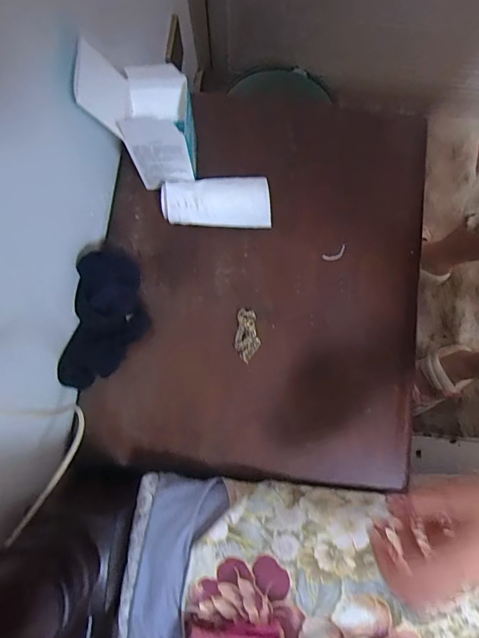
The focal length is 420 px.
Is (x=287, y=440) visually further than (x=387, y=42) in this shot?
No

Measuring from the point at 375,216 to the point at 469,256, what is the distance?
0.446 meters

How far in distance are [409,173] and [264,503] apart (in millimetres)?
417

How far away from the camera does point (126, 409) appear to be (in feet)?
1.559

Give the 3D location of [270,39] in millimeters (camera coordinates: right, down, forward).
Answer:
(66, -602, 912)

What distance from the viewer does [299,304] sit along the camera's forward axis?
51.2cm

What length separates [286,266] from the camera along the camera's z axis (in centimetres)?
51.7

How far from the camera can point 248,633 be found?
1.272 feet

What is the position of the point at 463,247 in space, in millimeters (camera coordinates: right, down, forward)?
(444, -142, 840)

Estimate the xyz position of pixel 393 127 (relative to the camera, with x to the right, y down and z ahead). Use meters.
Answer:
(0.193, -0.240, 0.530)

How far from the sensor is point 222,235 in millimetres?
516

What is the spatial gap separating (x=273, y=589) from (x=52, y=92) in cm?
106.6

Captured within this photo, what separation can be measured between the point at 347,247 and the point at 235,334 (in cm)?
17.4

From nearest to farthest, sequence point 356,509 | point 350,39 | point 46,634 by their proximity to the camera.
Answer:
point 46,634 → point 356,509 → point 350,39

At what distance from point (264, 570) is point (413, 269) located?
37.2 centimetres

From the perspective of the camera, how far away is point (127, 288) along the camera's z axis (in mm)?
463

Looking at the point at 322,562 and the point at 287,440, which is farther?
the point at 287,440

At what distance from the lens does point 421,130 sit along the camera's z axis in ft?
1.729

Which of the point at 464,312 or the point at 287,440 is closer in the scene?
the point at 287,440

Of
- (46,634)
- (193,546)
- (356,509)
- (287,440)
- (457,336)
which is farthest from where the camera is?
(457,336)

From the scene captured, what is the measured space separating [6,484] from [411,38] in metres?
0.993

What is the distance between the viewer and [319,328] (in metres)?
0.509

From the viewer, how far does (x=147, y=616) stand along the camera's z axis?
1.281 feet
